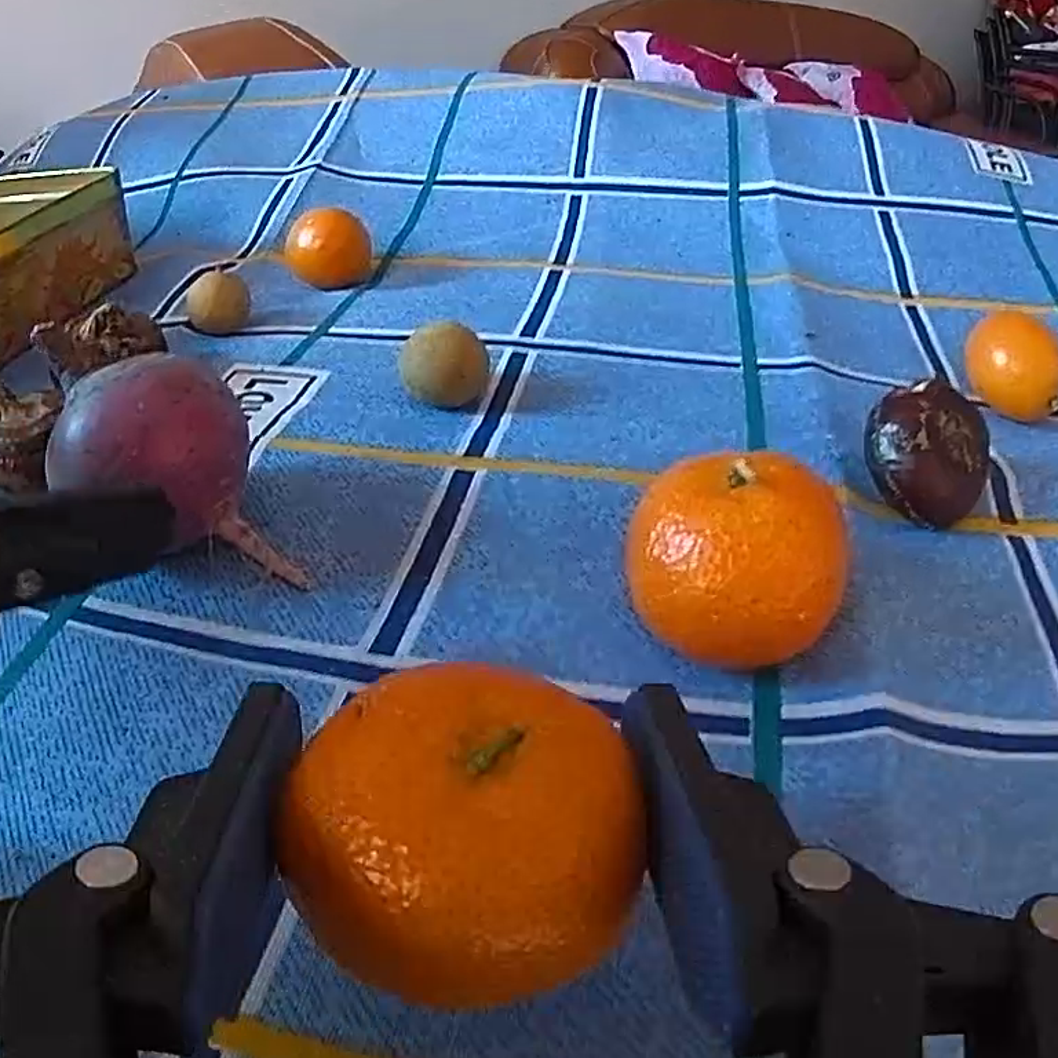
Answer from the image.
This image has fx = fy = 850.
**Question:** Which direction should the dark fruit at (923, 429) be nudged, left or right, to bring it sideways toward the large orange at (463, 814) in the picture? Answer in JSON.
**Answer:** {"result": "left"}

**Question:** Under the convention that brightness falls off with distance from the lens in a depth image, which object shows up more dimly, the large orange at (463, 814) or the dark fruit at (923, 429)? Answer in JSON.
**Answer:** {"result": "the dark fruit"}

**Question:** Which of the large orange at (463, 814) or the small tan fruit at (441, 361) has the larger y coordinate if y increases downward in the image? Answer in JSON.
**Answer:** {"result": "the large orange"}

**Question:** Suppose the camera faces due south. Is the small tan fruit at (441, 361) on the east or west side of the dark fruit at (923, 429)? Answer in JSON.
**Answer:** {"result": "east"}

